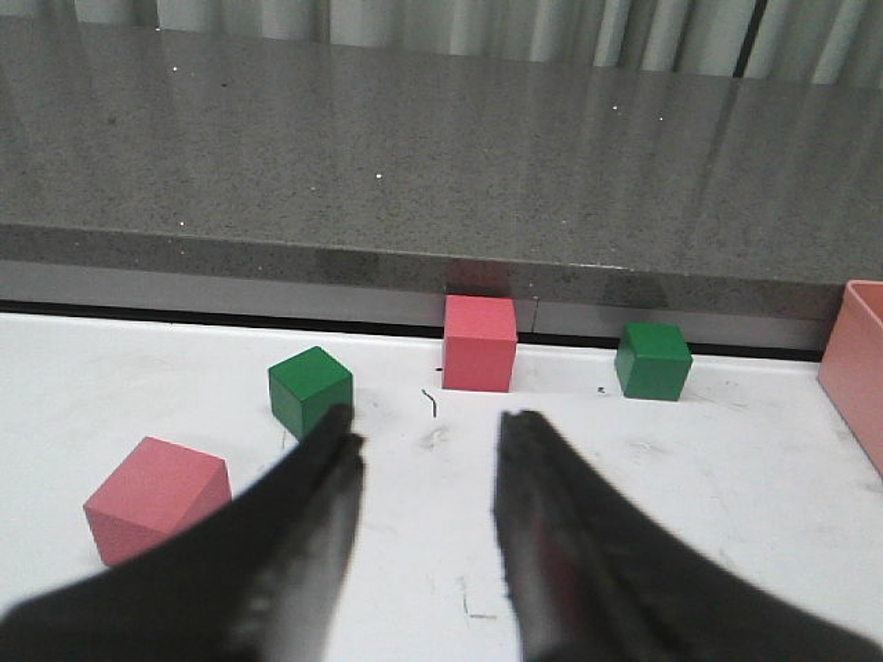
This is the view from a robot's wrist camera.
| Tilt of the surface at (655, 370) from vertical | 1° |
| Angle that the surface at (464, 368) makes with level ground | 87° |
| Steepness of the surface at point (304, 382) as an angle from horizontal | 0° |
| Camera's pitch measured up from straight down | 52° |
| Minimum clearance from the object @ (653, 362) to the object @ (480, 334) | 9.9 centimeters |
